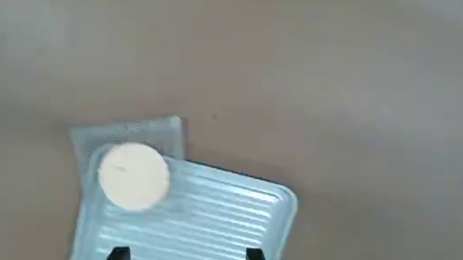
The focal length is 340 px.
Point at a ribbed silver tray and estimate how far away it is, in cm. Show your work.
Pixel: (189, 243)
Endpoints: (81, 213), (280, 256)
Size in the image = sqrt((280 - 81)^2 + (256 - 213)^2) = 204 px
True size: about 25.9 cm
Depth = focal length * true size / size in the image = 340 * 25.9 / 204 = 43.2 cm
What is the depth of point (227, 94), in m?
0.407
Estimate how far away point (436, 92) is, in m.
0.419
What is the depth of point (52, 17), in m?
0.378
